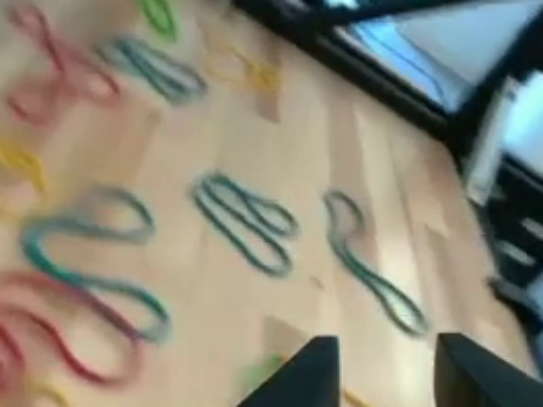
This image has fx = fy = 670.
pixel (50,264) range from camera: 11.6 inches
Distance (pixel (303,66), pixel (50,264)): 17.8 inches
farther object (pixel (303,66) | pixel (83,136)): pixel (303,66)
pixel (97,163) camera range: 14.6 inches
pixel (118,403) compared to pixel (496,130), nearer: pixel (118,403)
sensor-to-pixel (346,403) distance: 13.0 inches
